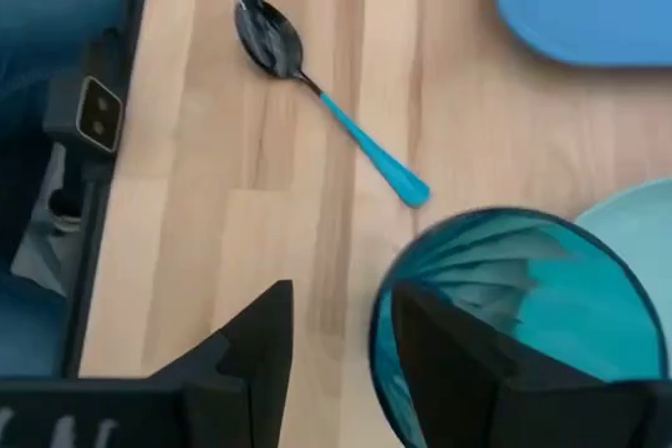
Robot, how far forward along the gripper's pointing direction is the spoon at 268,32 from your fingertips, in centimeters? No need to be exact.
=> 22 centimeters in the pointing direction.
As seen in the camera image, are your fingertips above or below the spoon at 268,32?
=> In the camera image, the fingertips are below the spoon at 268,32.
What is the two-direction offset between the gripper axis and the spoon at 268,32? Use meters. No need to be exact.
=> The gripper should go 0.03 meters to the left and 0.08 meters up.
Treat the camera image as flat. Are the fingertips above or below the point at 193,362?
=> In the camera image, the fingertips are above the point at 193,362.
